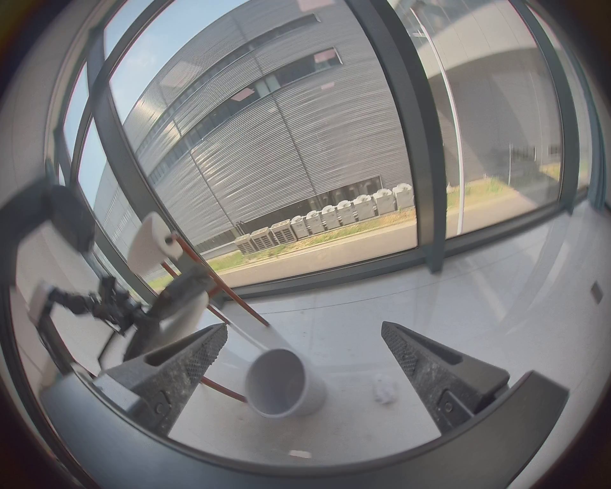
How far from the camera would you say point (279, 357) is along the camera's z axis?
51.8 cm

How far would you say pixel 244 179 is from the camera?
2.530ft

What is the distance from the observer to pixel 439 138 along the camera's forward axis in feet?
1.289

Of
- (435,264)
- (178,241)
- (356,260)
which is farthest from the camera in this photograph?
(356,260)

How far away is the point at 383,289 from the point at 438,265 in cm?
30.6

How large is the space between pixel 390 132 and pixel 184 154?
1030 mm

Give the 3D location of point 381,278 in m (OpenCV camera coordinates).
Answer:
(0.417, 0.179, 0.847)

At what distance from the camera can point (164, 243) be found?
44.8 cm

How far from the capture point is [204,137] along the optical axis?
65.6 cm

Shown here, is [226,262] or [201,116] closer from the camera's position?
[201,116]

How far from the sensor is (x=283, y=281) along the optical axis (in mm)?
1084

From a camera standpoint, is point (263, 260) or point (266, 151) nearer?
point (266, 151)

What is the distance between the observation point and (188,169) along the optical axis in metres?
0.763

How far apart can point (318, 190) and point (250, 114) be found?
1.533 ft

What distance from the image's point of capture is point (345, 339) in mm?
664

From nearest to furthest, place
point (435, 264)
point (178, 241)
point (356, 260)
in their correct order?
point (178, 241)
point (435, 264)
point (356, 260)

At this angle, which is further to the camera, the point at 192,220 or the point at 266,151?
the point at 192,220

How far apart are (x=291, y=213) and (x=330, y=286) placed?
475 millimetres

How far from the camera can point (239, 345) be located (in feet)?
2.768

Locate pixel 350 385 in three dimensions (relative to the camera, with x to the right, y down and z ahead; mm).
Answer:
(171, 531, 497)

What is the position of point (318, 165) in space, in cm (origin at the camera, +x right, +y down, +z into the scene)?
(6.0, -35.5, 68.8)

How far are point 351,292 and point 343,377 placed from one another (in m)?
0.429

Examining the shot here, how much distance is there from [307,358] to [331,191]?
0.774 m
